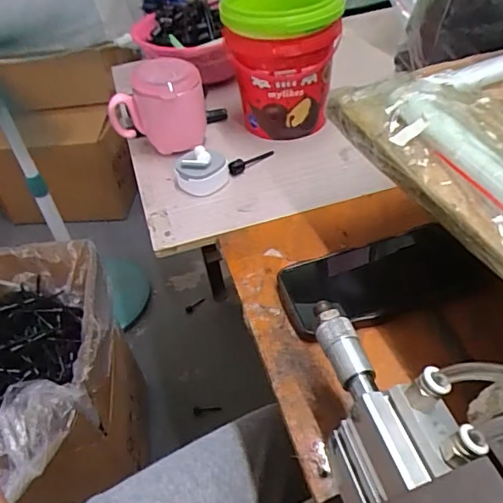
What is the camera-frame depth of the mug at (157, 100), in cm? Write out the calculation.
Opposite edges: (108, 106), (205, 106)
Physical size across the view ≈ 11.8 cm
Apparent size = 205 − 108 = 97 px
Focal length ≈ 500 px
Distance from the camera = focal length × physical size ÷ apparent size = 500 × 11.8 ÷ 97 = 60.8 cm
